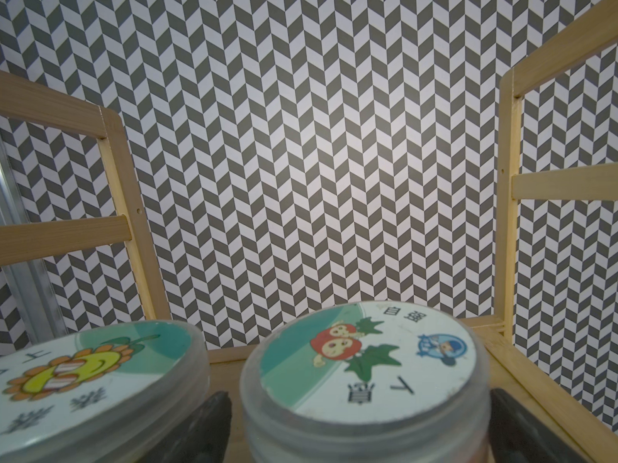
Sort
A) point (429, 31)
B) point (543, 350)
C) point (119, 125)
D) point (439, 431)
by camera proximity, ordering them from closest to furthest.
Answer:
point (439, 431)
point (119, 125)
point (429, 31)
point (543, 350)

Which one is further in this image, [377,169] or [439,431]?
[377,169]

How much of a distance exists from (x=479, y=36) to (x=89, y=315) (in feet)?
2.748

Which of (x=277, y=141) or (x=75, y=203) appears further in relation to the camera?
(x=75, y=203)

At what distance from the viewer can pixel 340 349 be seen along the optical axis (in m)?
0.092

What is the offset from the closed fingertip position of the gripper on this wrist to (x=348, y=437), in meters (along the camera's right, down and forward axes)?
(-0.003, -0.008, -0.031)

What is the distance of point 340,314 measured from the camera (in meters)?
0.115

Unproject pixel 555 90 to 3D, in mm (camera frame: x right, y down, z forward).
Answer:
(415, -224, 397)

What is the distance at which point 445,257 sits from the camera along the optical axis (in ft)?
1.493

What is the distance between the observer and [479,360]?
7.5 cm

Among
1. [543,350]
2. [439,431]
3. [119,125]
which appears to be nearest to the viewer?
[439,431]

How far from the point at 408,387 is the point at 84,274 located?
64.7 centimetres

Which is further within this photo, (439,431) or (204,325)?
(204,325)

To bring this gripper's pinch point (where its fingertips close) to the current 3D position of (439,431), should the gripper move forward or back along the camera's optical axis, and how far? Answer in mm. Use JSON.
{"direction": "back", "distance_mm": 32}

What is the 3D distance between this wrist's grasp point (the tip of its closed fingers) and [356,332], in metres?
0.021

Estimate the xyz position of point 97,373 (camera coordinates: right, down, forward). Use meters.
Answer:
(-0.075, 0.048, 0.102)

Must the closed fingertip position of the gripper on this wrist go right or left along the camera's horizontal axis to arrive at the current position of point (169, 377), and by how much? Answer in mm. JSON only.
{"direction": "left", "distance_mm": 62}

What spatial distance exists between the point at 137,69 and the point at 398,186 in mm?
462

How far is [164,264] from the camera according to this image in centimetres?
52.1

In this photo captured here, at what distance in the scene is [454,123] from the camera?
422 mm

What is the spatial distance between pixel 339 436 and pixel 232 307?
0.491 meters

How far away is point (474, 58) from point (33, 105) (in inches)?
20.69

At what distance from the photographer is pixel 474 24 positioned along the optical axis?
398 millimetres

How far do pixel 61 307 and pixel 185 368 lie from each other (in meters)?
0.622

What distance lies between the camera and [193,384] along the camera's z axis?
0.104m

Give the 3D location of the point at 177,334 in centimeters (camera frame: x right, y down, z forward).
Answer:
(-5.7, 4.4, 12.2)

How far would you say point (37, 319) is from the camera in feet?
1.730
